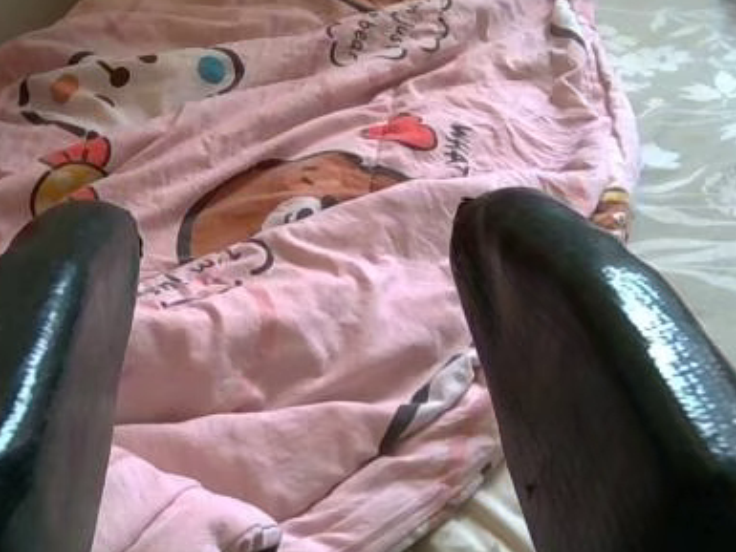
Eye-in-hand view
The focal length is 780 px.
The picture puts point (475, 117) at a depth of 73.9 centimeters.
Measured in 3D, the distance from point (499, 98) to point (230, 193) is 30.0 centimeters.
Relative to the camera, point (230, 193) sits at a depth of 63.2 centimeters.
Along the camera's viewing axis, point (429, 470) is 44.2 centimeters out.
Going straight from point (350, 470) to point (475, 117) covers 41.1 centimeters.
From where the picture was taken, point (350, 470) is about 43.8 centimeters away.
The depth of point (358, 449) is 44.2 centimeters.
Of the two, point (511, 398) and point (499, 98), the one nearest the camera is point (511, 398).
